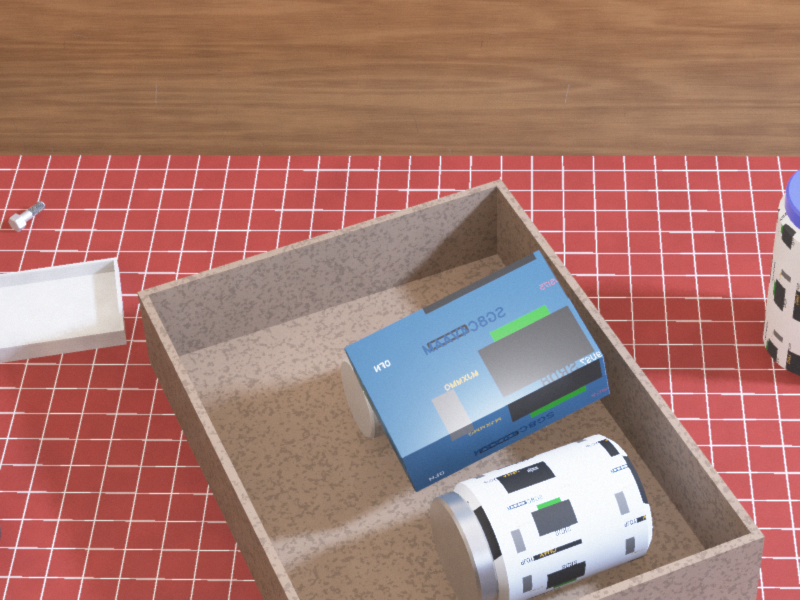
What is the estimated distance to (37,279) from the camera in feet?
5.23

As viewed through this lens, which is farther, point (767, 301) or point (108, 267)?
point (108, 267)

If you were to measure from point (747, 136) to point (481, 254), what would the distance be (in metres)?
0.33

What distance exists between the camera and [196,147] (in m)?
1.82

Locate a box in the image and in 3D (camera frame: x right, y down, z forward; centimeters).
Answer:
(479, 370), at (5.4, 4.8, 133.7)

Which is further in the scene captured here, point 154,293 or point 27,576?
point 154,293

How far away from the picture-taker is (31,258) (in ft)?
5.33

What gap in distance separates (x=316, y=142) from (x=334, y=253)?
12.12 inches

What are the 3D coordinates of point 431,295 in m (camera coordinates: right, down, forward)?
(0.025, -0.004, 1.569)

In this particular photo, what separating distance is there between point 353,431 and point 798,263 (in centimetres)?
34.6

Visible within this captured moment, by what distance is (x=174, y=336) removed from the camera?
1515 millimetres

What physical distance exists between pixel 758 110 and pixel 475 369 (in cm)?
54.9

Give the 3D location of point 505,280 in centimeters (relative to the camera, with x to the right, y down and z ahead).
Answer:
(7.3, -1.3, 136.5)

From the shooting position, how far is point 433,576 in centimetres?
136.5

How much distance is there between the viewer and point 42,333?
1554 millimetres

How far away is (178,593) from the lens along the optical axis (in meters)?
1.37

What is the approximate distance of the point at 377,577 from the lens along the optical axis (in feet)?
4.48

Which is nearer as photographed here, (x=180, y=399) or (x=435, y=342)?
(x=435, y=342)

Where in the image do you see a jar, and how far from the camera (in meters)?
(542, 522), 1.292 meters
